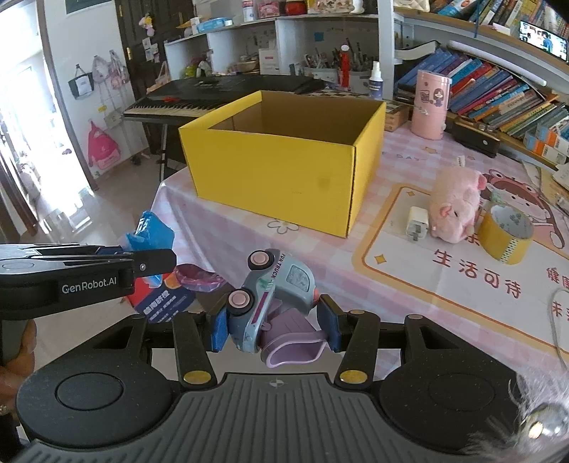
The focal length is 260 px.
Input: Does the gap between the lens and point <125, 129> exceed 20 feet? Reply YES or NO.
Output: NO
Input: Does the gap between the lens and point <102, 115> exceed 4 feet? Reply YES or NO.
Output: YES
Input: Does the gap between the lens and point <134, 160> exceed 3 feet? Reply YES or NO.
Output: YES
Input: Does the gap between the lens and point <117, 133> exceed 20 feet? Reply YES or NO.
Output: NO
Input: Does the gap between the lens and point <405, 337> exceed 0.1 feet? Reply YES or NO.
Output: YES
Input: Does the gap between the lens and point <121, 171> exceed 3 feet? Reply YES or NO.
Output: YES
